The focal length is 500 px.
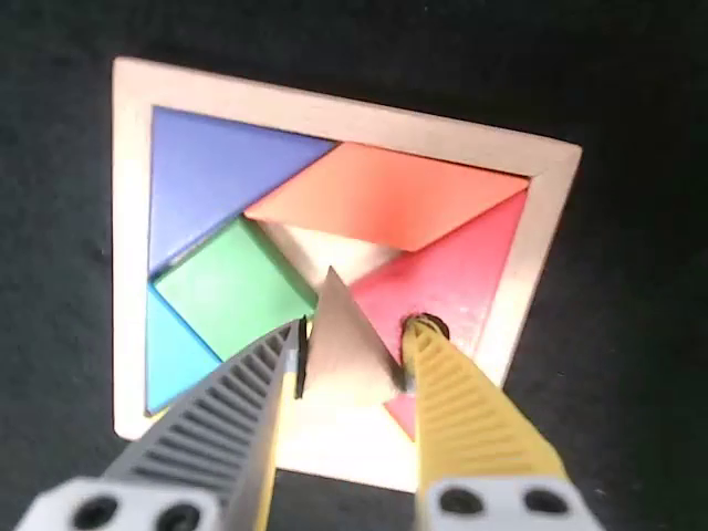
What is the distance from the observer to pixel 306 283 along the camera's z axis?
0.482 ft

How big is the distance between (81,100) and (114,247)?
40mm

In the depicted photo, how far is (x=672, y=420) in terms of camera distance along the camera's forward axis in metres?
0.16

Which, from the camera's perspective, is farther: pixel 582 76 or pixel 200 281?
pixel 200 281

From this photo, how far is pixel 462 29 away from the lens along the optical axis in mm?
120

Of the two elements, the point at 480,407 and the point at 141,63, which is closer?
the point at 480,407

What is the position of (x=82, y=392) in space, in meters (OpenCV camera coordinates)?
(-0.089, 0.046, 0.173)

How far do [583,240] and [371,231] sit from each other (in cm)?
5.8

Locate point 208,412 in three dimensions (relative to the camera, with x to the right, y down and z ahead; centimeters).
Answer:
(-2.5, 2.8, 9.3)

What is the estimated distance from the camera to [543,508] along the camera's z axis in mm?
74

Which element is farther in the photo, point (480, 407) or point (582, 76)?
point (582, 76)

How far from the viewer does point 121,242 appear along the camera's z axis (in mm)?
141

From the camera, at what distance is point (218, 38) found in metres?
0.12

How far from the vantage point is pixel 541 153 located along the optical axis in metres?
0.12

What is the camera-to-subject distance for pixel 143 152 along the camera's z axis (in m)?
0.13

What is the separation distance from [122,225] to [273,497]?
0.11 m

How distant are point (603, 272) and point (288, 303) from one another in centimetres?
8.8
